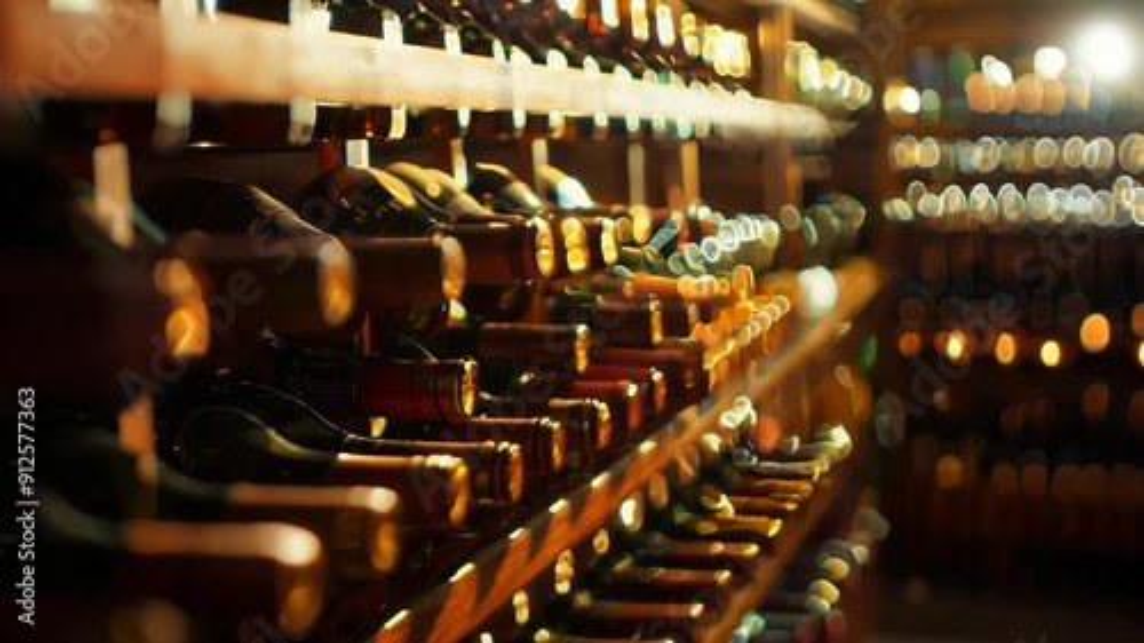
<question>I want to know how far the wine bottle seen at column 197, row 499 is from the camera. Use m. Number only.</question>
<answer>0.932</answer>
